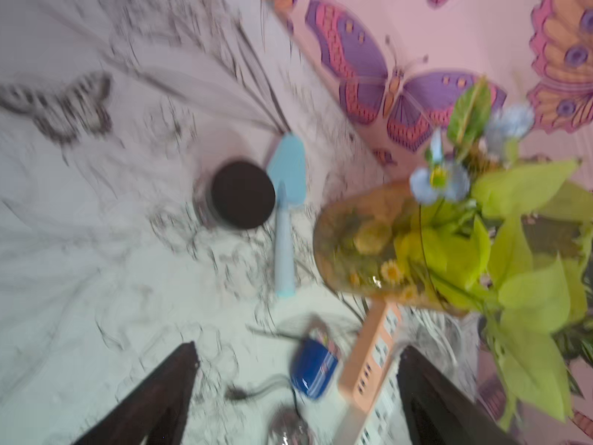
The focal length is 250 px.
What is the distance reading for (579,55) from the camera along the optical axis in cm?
30.5

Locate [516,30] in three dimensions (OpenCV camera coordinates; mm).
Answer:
(281, -229, 312)

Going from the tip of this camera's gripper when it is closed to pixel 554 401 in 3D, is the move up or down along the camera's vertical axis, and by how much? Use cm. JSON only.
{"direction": "down", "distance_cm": 6.7}

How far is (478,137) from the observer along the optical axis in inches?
8.19

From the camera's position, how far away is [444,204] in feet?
0.791

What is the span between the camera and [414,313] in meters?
0.520

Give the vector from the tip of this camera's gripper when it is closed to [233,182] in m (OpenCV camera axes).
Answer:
(-0.061, -0.085, 0.144)

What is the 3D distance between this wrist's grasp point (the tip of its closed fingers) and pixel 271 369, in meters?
0.245

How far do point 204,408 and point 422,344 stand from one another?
0.446 meters

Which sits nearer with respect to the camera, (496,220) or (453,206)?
(496,220)

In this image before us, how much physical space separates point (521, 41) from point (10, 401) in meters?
0.617

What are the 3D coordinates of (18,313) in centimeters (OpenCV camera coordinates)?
(-20.8, 6.4, 18.9)

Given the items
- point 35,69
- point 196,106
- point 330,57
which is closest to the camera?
point 35,69

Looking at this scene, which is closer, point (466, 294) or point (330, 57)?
point (466, 294)

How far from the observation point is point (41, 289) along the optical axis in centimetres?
19.7

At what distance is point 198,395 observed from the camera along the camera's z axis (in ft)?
0.838

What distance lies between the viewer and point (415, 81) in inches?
15.70

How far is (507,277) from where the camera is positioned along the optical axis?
7.54 inches

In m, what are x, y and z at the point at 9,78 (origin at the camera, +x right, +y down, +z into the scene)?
(-0.231, -0.109, 0.200)

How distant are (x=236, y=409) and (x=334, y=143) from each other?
37.9cm

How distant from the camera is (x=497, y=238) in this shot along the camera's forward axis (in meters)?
0.204

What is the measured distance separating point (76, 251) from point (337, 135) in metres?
0.383

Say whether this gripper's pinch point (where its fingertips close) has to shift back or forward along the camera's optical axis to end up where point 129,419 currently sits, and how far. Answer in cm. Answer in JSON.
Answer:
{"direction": "back", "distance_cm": 3.1}

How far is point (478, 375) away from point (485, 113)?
77.4 centimetres

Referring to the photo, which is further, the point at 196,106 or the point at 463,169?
the point at 196,106

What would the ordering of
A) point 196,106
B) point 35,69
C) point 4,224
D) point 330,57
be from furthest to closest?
1. point 330,57
2. point 196,106
3. point 35,69
4. point 4,224

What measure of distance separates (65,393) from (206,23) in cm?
38.5
